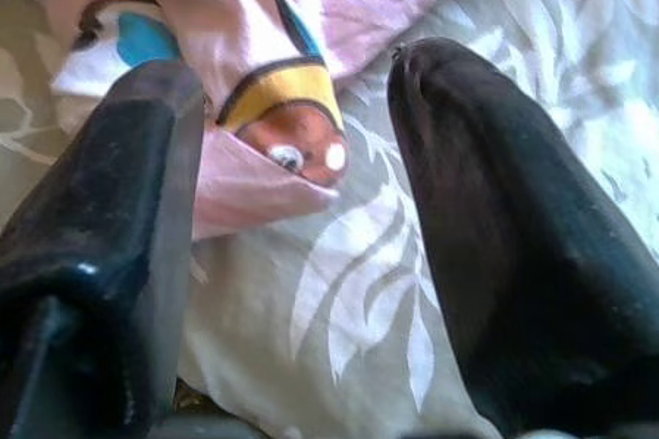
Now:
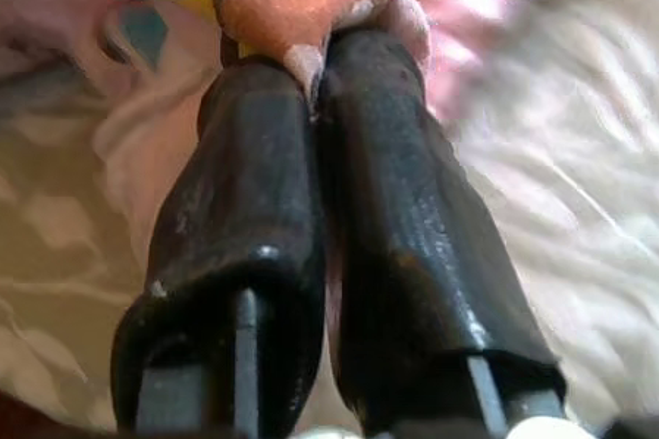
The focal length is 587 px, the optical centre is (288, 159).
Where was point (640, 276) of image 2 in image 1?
hidden
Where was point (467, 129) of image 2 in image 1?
hidden
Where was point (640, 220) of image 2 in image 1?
hidden
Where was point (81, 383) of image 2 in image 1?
out of view
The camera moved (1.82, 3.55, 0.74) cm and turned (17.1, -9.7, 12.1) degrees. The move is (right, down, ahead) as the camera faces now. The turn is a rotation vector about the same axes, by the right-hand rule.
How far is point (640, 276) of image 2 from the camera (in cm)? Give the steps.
Match in image 1: hidden, so can't triangulate
Depth by eye ≈ 20.7 cm
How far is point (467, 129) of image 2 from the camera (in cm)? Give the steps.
Match in image 1: hidden, so can't triangulate
Depth by eye ≈ 23.8 cm
